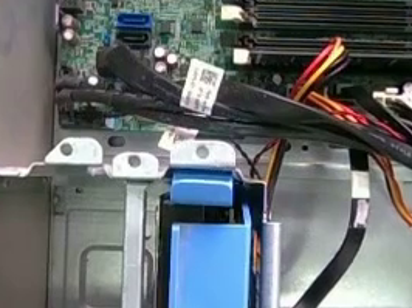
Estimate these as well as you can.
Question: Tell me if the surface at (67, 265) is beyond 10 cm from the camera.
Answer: yep

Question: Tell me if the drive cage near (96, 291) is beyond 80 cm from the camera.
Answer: nope

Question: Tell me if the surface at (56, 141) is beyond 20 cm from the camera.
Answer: yep

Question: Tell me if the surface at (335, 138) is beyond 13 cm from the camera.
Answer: yep

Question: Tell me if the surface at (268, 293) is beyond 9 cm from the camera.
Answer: yep

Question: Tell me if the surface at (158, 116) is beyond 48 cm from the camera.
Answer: nope

